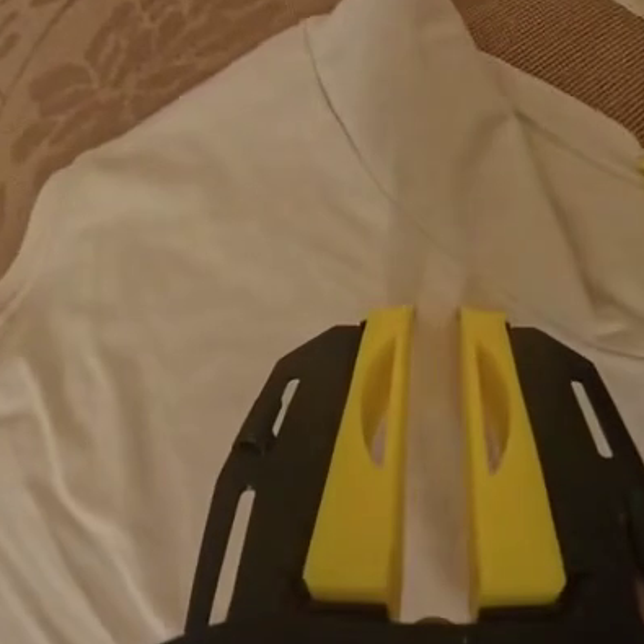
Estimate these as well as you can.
the point at (581, 147) vs the point at (507, 33) farther = The point at (507, 33).
the point at (100, 41) or the point at (504, 54) farther away = The point at (100, 41).
the point at (483, 41) camera range = 0.223 meters.
the point at (132, 131) vs the point at (638, 33) farther = The point at (132, 131).
